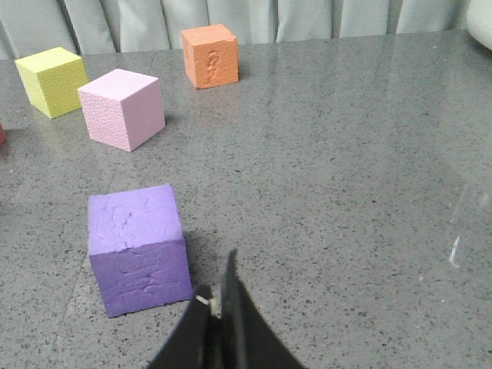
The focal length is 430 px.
length (the purple cube located at (138, 257))	8.0 centimeters
width (the purple cube located at (138, 257))	5.7 centimeters
